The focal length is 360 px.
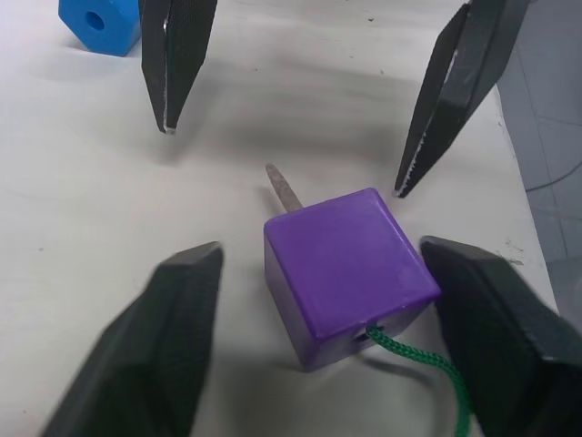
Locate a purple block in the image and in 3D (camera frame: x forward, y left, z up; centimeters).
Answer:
(346, 274), at (8.2, -1.2, -1.3)

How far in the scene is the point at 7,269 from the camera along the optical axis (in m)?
0.102

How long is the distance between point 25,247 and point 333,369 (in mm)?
97

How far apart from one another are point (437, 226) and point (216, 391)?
0.268ft

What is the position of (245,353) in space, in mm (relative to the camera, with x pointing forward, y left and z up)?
(93, 12, -35)

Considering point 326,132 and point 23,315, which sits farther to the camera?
point 326,132

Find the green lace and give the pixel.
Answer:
(428,360)

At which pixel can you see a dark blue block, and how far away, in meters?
(95,23), 0.149 meters

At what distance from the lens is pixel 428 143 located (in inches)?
3.78

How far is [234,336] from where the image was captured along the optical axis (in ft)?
0.312

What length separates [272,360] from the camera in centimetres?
9.2

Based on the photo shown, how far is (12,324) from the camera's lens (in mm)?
94

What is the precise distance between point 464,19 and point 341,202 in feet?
0.183

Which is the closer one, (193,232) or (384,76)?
(193,232)

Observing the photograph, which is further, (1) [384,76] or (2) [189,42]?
(1) [384,76]

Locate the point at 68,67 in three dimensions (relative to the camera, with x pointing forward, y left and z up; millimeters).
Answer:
(154, 97, 65)

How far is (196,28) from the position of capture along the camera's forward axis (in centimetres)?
11.4

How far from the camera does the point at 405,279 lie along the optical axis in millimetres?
80

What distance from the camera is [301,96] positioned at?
5.82 inches

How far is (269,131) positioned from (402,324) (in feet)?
0.273
